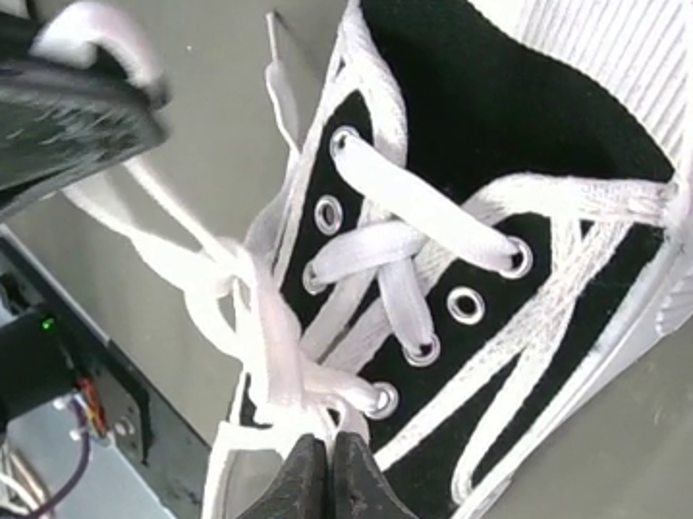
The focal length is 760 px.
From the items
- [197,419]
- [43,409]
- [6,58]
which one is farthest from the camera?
[43,409]

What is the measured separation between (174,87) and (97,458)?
0.410 metres

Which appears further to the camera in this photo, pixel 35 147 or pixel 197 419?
pixel 197 419

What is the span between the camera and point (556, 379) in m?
0.160

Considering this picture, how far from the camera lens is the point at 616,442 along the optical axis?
0.680ft

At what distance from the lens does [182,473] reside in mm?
481

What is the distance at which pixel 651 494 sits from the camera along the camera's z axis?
20.5 cm

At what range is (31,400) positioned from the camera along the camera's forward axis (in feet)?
1.658

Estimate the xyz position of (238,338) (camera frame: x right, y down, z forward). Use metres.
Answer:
(-0.024, 0.018, 0.167)

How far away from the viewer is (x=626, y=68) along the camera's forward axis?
5.00 inches

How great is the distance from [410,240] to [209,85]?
0.154 m

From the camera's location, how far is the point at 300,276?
0.177 meters

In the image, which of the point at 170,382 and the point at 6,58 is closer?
the point at 6,58

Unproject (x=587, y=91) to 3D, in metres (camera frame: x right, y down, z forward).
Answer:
(0.042, -0.029, 0.134)

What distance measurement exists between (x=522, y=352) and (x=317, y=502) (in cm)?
6.9

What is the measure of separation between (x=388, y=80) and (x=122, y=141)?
54mm

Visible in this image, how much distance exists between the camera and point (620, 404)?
0.201m

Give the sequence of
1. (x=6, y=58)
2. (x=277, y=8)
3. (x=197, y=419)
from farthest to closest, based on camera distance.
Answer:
(x=197, y=419), (x=277, y=8), (x=6, y=58)

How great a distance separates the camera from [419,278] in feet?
0.538

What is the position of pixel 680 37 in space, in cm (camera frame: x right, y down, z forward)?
(5.2, -3.4, 12.1)

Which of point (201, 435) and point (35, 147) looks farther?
point (201, 435)

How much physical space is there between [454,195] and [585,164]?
0.027 m

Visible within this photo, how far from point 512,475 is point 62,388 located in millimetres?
376
